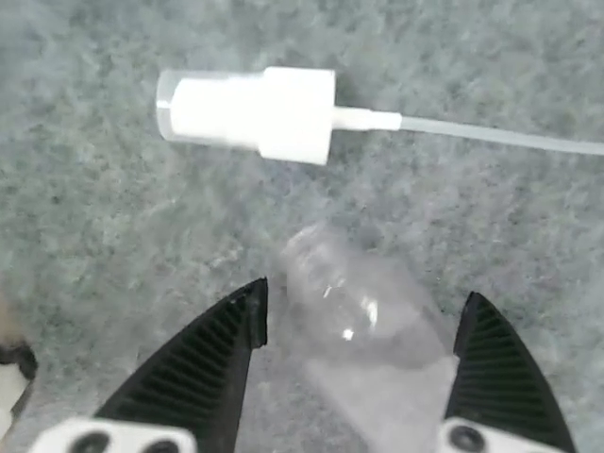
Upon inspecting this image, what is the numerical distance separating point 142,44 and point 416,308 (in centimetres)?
11.5

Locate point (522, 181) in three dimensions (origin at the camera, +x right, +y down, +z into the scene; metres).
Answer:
(0.064, -0.014, 0.130)

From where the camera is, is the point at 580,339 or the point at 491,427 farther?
the point at 580,339

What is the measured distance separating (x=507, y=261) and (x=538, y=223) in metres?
0.016

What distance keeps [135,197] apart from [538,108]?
12.0 cm

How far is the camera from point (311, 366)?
0.513ft

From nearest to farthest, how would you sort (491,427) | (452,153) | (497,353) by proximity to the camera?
(491,427) < (497,353) < (452,153)

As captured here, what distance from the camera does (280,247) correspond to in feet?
0.448

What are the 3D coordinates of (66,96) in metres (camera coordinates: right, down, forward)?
(-0.067, -0.036, 0.116)

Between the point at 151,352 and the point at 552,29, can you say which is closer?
the point at 552,29

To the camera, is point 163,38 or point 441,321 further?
point 441,321

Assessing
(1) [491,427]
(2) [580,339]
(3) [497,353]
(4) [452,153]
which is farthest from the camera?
(2) [580,339]

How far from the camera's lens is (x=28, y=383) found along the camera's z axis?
15.2 centimetres

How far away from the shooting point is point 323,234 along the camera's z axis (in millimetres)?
135

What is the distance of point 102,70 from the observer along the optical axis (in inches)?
4.48

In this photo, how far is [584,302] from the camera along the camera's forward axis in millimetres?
150

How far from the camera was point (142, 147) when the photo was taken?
0.402 ft

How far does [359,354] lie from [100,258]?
93mm

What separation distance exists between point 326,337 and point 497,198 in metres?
0.073

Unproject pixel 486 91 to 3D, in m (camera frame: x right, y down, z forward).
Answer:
(0.049, -0.038, 0.119)

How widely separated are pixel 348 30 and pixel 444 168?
1.89 inches

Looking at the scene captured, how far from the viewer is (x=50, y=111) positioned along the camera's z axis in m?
0.118

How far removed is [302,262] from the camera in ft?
0.455
